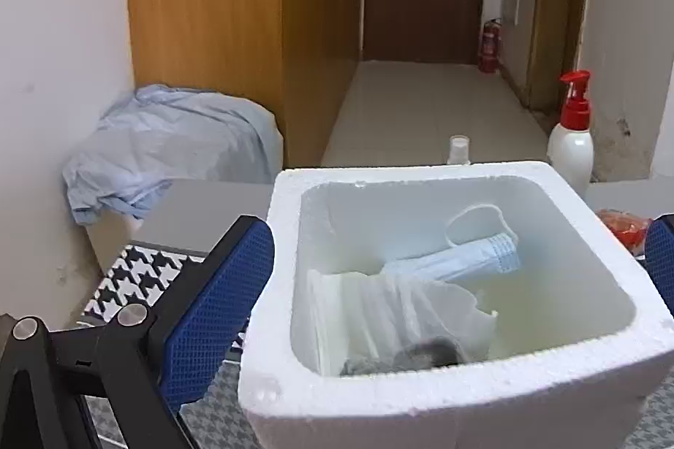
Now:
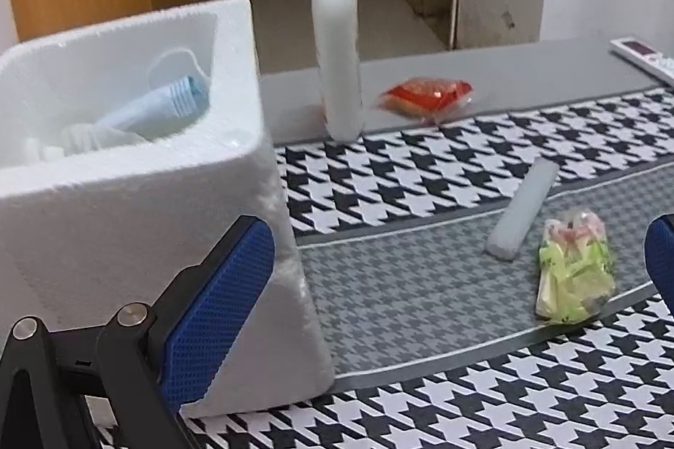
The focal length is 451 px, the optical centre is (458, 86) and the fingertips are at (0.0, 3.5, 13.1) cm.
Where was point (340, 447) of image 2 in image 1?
out of view
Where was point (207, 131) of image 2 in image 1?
[643, 333]
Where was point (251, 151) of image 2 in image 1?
out of view
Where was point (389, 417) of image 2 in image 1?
out of view
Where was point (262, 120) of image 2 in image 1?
[671, 315]
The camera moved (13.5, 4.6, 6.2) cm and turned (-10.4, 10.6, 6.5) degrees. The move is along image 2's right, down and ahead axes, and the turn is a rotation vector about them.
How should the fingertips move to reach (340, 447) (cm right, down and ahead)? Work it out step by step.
Same point in image 1: out of view, so can't triangulate
Depth ≈ 16.2 cm
Right of the camera ≈ -5.8 cm
Down from the camera ≈ 17.6 cm
From the fingertips = (right, down, depth) − fingertips = (-5.8, 17.6, 16.2) − (0.0, 3.5, 13.1) = (-5.8, 14.1, 3.1) cm
Between the fingers? no
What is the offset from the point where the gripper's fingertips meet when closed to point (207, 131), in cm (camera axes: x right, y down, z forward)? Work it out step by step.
Same point in image 1: (643, 333)
Lens distortion: too large to triangulate
Depth ≈ 12.2 cm
Right of the camera ≈ -7.7 cm
Down from the camera ≈ 1.4 cm
From the fingertips = (right, down, depth) − fingertips = (-7.7, 1.4, 12.2) − (0.0, 3.5, 13.1) = (-7.7, -2.1, -0.9) cm
Between the fingers? no
